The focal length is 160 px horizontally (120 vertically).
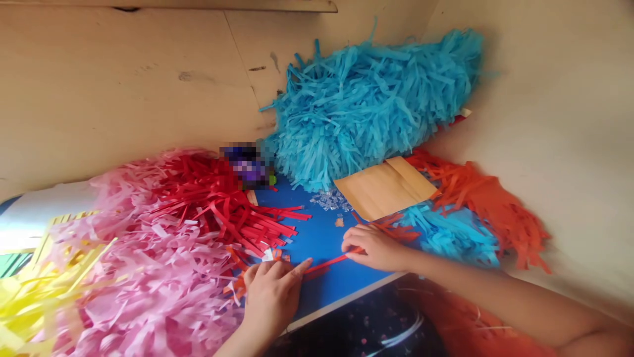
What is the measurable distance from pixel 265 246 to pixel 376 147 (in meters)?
0.404

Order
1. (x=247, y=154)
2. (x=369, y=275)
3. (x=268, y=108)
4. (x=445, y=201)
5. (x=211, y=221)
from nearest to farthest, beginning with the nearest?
1. (x=369, y=275)
2. (x=211, y=221)
3. (x=445, y=201)
4. (x=268, y=108)
5. (x=247, y=154)

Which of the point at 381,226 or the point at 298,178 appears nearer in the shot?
the point at 381,226

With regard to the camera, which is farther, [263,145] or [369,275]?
[263,145]

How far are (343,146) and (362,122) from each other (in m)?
0.086

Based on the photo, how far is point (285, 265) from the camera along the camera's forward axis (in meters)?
0.287

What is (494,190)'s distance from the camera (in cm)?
39.6

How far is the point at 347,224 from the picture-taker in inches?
14.72

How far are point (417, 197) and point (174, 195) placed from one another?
588 millimetres

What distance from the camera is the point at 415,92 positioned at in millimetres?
335

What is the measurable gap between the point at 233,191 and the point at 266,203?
0.306ft

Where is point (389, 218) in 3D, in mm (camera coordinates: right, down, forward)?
(167, 128, 379)

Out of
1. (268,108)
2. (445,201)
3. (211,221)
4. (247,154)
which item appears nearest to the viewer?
(211,221)

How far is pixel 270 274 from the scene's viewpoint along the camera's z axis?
0.267m

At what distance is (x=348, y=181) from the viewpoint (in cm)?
44.8

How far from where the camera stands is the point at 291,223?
0.377 metres

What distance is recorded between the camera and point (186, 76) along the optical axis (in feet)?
1.079

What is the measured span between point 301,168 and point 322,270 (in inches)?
12.35

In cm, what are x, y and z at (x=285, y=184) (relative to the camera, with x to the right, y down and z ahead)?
(-10.5, 2.3, 46.7)

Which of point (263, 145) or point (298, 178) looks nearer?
point (298, 178)

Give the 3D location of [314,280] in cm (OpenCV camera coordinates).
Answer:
(-1.3, 25.5, 29.4)

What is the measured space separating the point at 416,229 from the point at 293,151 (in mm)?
402

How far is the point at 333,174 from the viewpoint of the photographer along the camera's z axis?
0.437 m
